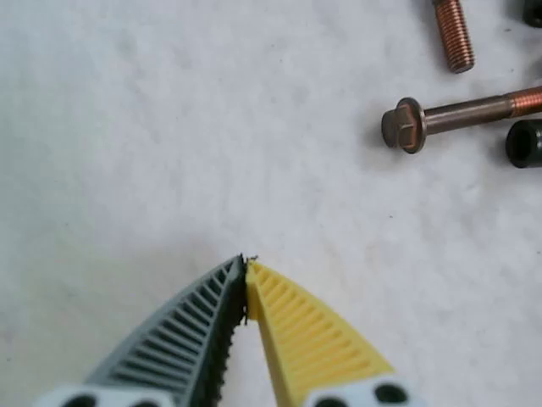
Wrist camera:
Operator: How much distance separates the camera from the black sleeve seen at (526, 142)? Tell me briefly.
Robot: Maybe 5.6 in.
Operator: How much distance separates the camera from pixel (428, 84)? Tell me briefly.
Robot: Maybe 6.1 in.
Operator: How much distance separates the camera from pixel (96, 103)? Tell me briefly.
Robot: Maybe 6.3 in.
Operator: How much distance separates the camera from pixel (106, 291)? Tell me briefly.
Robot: Maybe 5.8 in.
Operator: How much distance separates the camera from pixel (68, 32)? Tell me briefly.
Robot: Maybe 6.6 in.
